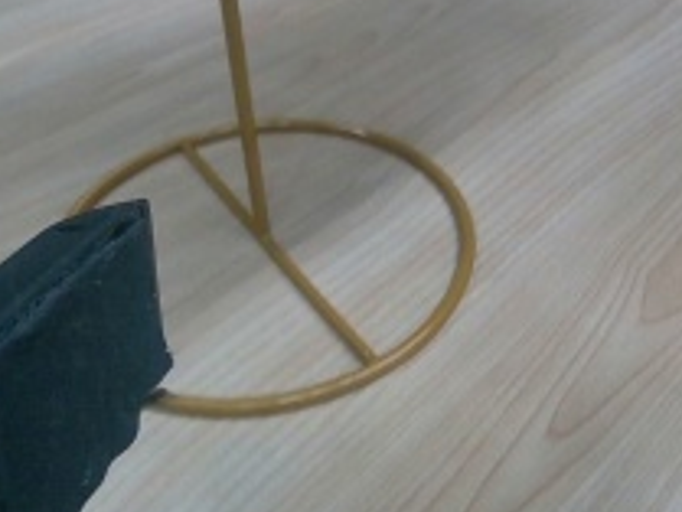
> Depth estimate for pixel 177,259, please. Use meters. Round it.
0.27 m
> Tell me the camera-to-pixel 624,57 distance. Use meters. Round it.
0.37 m
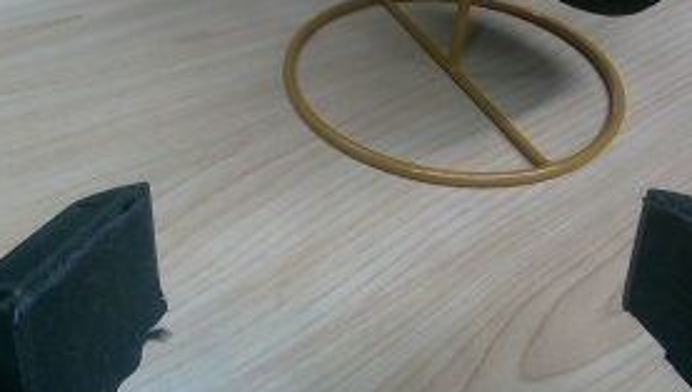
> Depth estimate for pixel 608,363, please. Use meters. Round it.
0.16 m
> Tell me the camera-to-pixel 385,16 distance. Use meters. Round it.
0.30 m
